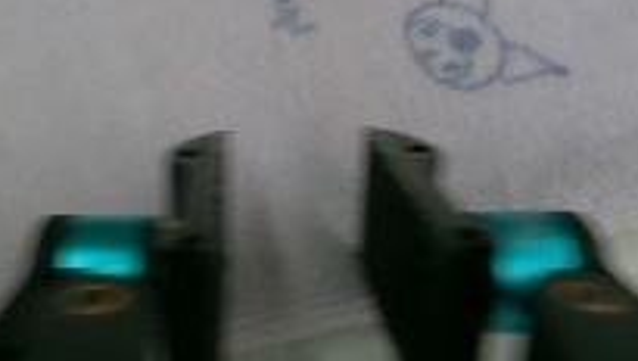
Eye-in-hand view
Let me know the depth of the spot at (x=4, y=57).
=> Approximately 12.7 cm
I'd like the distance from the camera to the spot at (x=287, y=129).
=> Approximately 12.3 cm
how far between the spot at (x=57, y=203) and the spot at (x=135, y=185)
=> Approximately 1.4 cm
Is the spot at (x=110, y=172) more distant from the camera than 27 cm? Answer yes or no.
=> No
